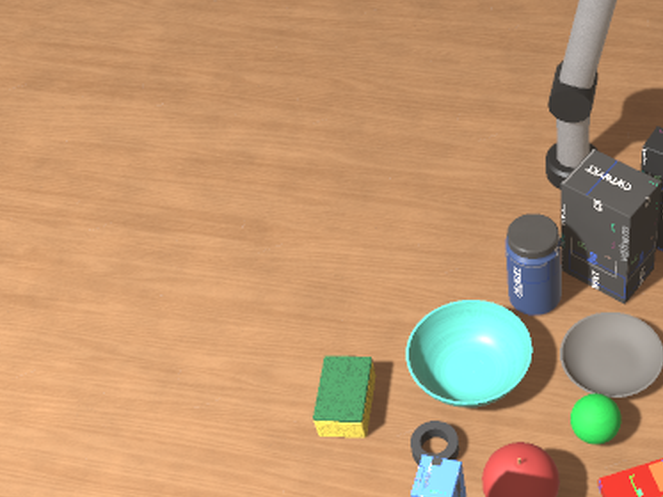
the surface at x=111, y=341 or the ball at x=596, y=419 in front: The ball at x=596, y=419
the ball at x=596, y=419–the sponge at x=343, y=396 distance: 0.29 m
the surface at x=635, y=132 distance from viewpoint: 1.60 m
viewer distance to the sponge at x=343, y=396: 1.35 m
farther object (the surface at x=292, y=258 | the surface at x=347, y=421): The surface at x=292, y=258
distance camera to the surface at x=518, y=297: 1.41 m
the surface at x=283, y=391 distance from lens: 1.42 m
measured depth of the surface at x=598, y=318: 1.39 m
